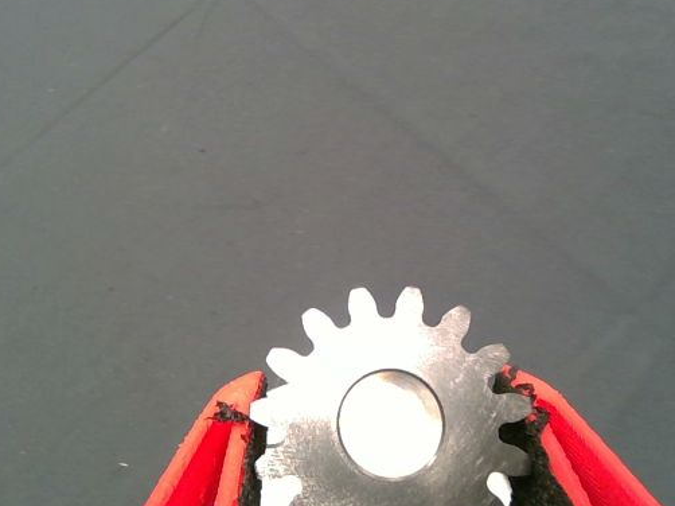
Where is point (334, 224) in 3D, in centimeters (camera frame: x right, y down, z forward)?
(-0.2, -1.4, 24.4)

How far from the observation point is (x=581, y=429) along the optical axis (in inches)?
2.90

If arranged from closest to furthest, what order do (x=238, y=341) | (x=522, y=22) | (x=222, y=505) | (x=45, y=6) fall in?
(x=222, y=505)
(x=238, y=341)
(x=522, y=22)
(x=45, y=6)

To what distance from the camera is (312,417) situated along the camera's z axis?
7.6 cm

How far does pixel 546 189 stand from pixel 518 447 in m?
0.19

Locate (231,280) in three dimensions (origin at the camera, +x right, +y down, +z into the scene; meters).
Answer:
(-0.048, 0.013, 0.237)

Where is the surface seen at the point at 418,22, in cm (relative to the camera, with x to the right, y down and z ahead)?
(4.4, -12.6, 28.1)

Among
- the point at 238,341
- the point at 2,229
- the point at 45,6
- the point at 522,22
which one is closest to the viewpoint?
the point at 238,341

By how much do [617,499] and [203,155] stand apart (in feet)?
0.77

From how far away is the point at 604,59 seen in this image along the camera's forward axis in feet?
0.86

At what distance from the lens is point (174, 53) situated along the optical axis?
0.28m

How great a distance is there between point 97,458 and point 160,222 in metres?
0.11

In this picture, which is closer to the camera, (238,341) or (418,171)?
(238,341)

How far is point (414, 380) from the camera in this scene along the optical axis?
0.256 ft

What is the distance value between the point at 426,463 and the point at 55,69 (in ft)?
0.98

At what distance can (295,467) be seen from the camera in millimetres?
74

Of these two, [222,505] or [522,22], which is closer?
[222,505]

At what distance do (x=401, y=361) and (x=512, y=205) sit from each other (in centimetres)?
18.3

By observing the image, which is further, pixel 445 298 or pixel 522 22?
pixel 522 22

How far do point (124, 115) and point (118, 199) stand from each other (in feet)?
0.17

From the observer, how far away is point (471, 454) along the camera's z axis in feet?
0.24

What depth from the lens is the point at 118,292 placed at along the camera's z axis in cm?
23.6

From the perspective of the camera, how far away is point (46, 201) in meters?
0.25
